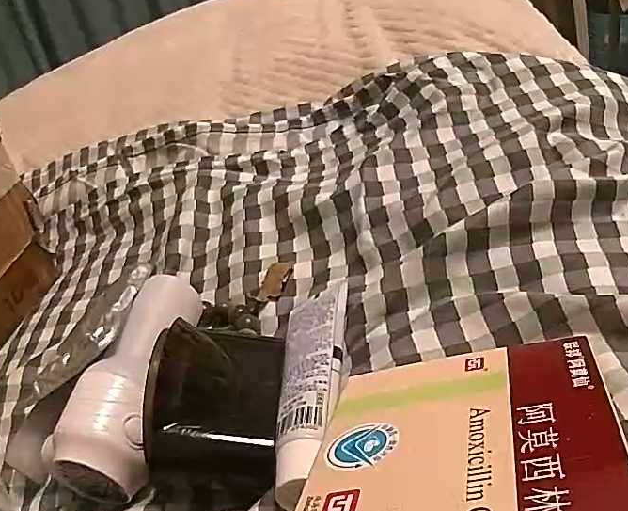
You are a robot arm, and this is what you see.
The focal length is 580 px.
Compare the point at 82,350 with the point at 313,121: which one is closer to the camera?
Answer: The point at 82,350 is nearer the lens.
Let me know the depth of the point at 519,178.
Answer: The point at 519,178 sits about 260 millimeters away.
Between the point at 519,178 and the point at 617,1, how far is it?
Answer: About 1783 millimeters apart.
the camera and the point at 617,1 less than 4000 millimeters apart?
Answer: yes
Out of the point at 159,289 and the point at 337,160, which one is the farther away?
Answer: The point at 337,160 is more distant.
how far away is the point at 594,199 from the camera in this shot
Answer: About 229 millimeters.
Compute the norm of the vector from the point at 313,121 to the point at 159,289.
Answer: Looks like 191 millimeters.
